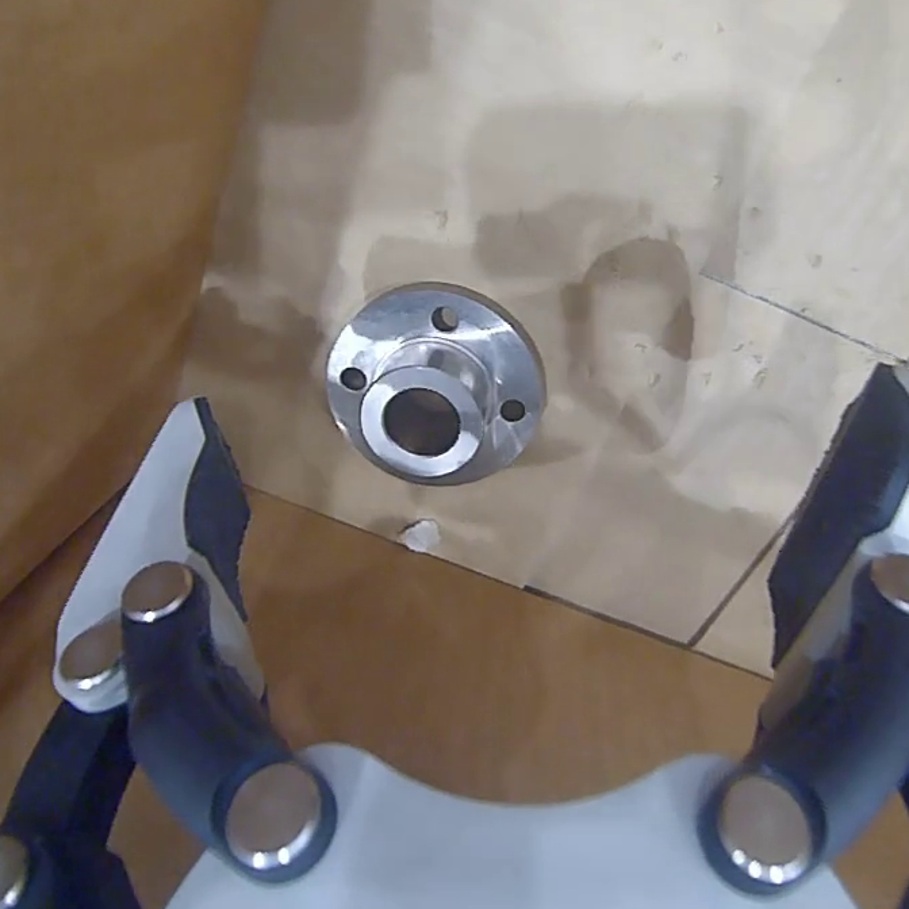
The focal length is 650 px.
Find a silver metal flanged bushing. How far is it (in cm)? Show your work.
Position in the image: (433, 379)
Edges: (361, 309), (512, 460)
Apparent size = √((512 - 361)² + (460 - 309)²) = 214 px
Actual size ≈ 5.6 cm
Distance from the camera = focal length · actual size / apparent size = 650 · 5.6 / 214 = 17.0 cm
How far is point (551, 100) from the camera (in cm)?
14.6
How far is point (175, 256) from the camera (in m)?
0.147
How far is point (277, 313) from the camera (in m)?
0.172
